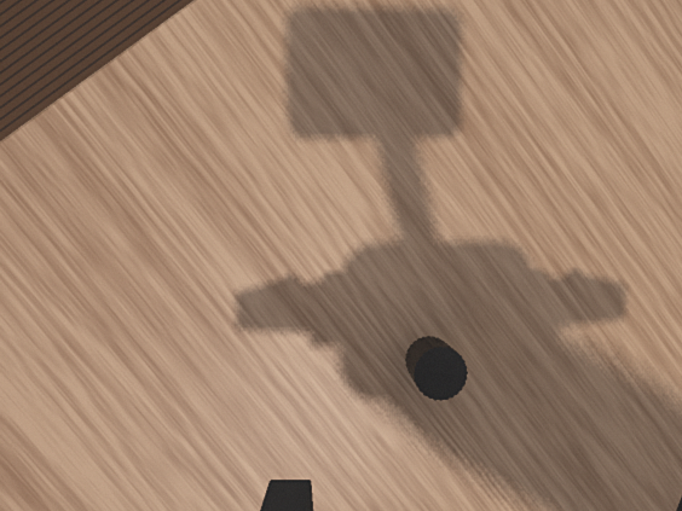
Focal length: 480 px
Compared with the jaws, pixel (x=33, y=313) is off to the left.
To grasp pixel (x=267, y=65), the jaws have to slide left.
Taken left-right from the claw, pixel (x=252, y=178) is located 7.1 cm to the left.
